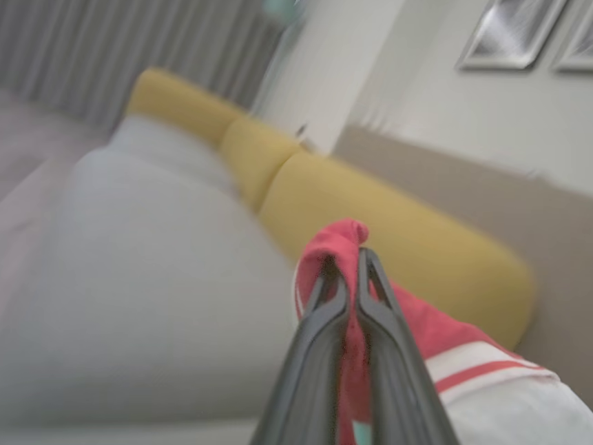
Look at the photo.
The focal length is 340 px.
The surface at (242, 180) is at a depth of 1.86 metres.
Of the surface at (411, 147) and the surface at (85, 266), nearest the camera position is the surface at (85, 266).
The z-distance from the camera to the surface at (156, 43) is 3.04 metres.
